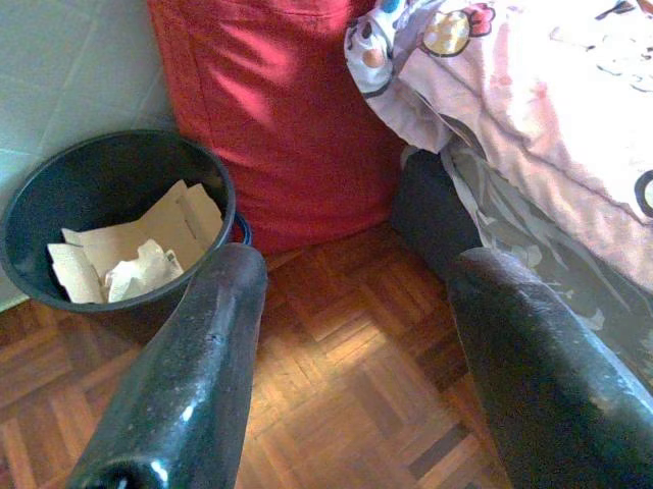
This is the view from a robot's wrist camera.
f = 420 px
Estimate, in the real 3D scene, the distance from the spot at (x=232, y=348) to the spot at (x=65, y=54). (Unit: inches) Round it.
Approximately 25 inches
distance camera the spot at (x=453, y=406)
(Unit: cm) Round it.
Approximately 73 centimeters
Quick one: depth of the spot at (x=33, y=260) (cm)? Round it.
Approximately 57 centimeters
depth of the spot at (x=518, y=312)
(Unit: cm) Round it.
Approximately 7 centimeters
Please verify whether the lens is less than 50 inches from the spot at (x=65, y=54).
Yes
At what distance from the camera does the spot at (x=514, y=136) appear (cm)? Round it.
Approximately 49 centimeters
